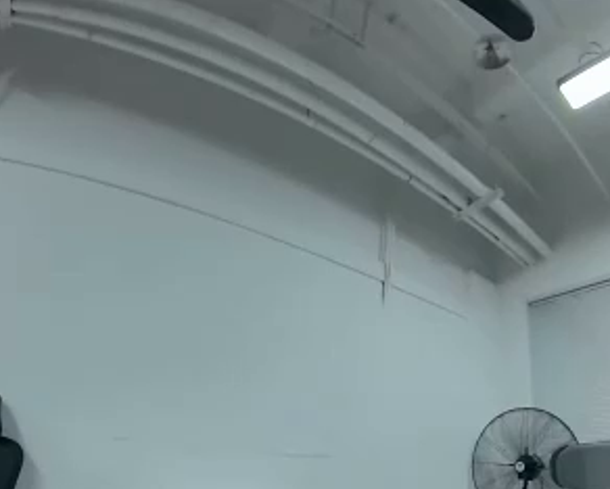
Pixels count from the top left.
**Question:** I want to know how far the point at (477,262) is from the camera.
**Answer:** 276.5 centimetres

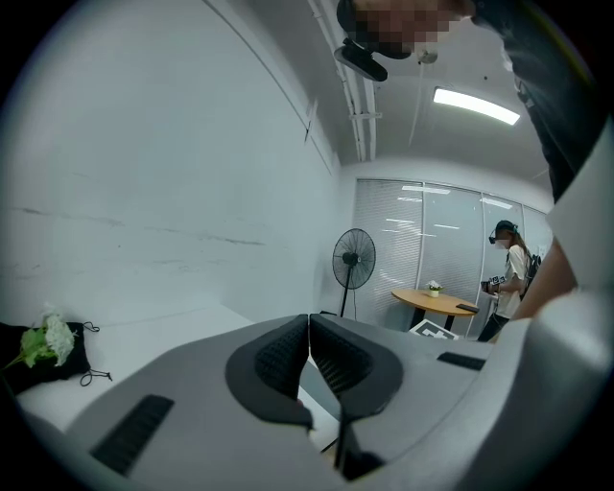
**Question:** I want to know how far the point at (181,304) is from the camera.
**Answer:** 42.4 centimetres

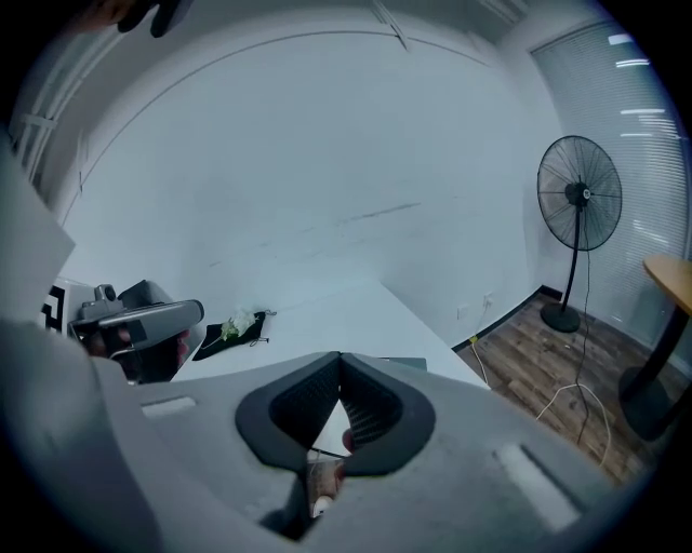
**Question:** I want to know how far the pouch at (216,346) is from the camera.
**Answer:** 53.1 centimetres

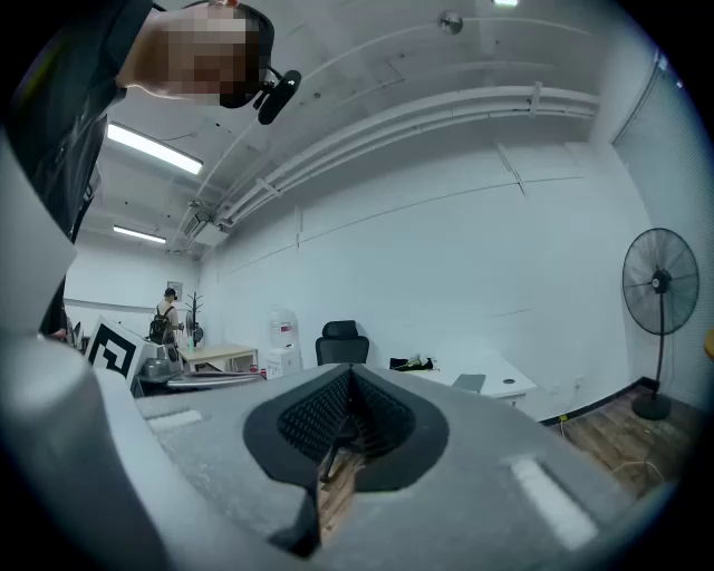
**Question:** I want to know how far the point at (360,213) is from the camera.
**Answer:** 174.1 centimetres

